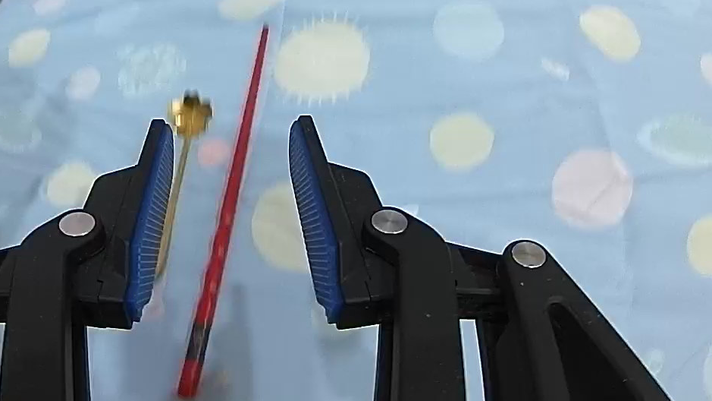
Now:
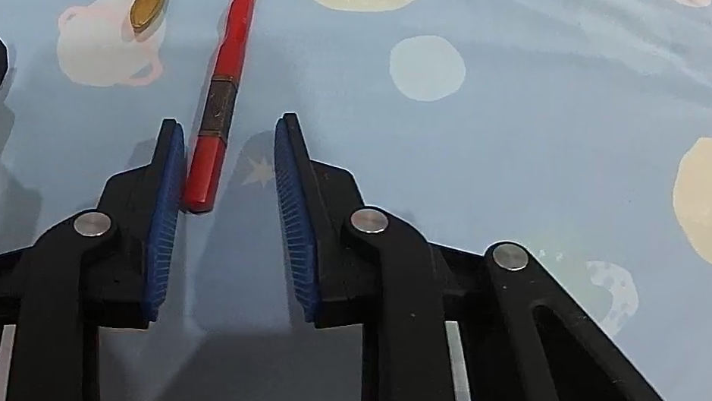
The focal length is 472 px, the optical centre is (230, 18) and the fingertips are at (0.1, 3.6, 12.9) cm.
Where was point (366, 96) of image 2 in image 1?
[300, 337]
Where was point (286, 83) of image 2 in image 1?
[244, 328]
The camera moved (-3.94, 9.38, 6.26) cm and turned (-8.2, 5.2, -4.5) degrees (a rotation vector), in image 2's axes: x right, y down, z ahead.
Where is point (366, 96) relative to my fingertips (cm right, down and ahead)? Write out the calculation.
Same point in image 1: (300, 337)
Lens distortion: too large to triangulate
Estimated depth ≈ 13.4 cm
Right of the camera ≈ 4.0 cm
Down from the camera ≈ 2.3 cm
From the fingertips = (right, down, depth) - fingertips = (4.0, 2.3, 13.4) - (0.1, 3.6, 12.9) = (3.9, -1.3, 0.5) cm
Between the fingers? maybe
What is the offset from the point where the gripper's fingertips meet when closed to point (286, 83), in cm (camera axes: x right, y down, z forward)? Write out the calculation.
Same point in image 1: (244, 328)
Lens distortion: too large to triangulate
Estimated depth ≈ 14.1 cm
Right of the camera = (x - centre x) · depth / focal length = (286 - 230) · 14.1 / 472 = 1.7 cm
Down from the camera = (y - centre y) · depth / focal length = (83 - 18) · 14.1 / 472 = 1.9 cm
From the fingertips = (right, down, depth) - fingertips = (1.7, 1.9, 14.1) - (0.1, 3.6, 12.9) = (1.6, -1.7, 1.2) cm
Between the fingers? no
